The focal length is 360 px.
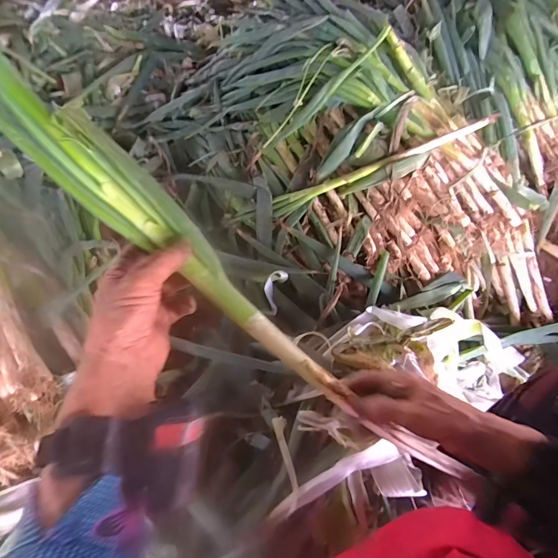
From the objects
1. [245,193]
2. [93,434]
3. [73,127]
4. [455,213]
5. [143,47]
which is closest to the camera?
[93,434]

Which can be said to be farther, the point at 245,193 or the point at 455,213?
the point at 245,193

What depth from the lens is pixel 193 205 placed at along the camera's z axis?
1114mm

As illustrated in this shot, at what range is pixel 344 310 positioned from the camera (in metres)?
0.863

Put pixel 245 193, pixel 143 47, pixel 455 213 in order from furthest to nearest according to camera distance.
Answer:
pixel 143 47, pixel 245 193, pixel 455 213

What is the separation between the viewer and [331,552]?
58.3cm

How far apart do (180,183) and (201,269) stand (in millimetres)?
935

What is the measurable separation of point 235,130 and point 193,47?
616mm

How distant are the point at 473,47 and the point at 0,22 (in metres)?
1.688

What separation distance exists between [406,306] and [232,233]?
50.3 centimetres

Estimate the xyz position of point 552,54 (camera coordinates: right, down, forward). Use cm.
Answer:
(86.2, -70.8, 114.4)

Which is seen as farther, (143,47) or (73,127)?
(143,47)

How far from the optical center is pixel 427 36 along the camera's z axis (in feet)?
3.483

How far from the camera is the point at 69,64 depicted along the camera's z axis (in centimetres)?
136.4

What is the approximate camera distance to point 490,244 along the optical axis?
37.62 inches

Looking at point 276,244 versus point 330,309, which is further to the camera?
point 276,244

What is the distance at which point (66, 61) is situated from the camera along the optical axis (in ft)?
4.477

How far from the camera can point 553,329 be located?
3.111ft

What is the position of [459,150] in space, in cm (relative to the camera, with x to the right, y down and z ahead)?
(46.3, -33.0, 93.4)

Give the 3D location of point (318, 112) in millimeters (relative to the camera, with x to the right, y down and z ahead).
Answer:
(108, -455, 989)

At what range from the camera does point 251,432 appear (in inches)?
27.96

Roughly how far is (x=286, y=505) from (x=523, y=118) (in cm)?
117.5

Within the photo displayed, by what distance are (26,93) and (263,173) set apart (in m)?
0.801
